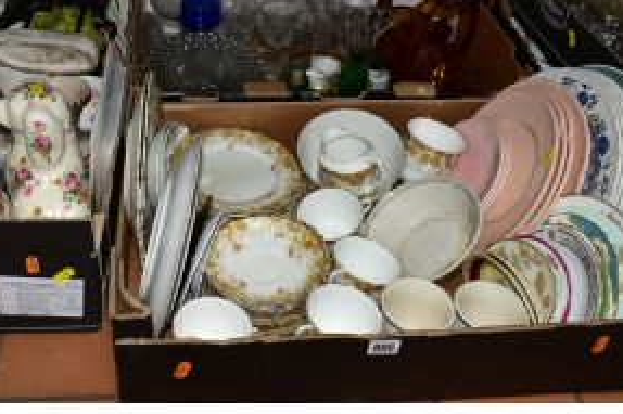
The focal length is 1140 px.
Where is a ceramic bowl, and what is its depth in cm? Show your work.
Pixel: (426, 226)
Edges: (365, 230), (480, 220)
Apparent size = sqrt((480 - 365)^2 + (230 - 220)^2) = 115 px
Actual size: about 13.9 cm
Depth = focal length * actual size / apparent size = 1140 * 13.9 / 115 = 137.8 cm
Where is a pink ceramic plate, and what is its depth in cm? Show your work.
Pixel: (543, 157)
Edges: (524, 89), (530, 222)
Apparent size = sqrt((530 - 524)^2 + (222 - 89)^2) = 133 px
Actual size: about 16.2 cm
Depth = focal length * actual size / apparent size = 1140 * 16.2 / 133 = 138.9 cm
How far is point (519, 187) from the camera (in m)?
1.384
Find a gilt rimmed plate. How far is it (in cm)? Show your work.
Pixel: (170, 239)
Edges: (153, 332), (192, 144)
Apparent size = sqrt((192 - 153)^2 + (332 - 144)^2) = 192 px
Actual size: about 20.1 cm
Depth = focal length * actual size / apparent size = 1140 * 20.1 / 192 = 119.3 cm
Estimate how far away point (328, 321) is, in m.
1.226
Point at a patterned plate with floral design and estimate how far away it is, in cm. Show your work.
Pixel: (268, 263)
Edges: (207, 263), (331, 261)
Apparent size = sqrt((331 - 207)^2 + (263 - 261)^2) = 124 px
Actual size: about 14.3 cm
Depth = focal length * actual size / apparent size = 1140 * 14.3 / 124 = 131.5 cm
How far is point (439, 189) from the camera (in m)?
1.361
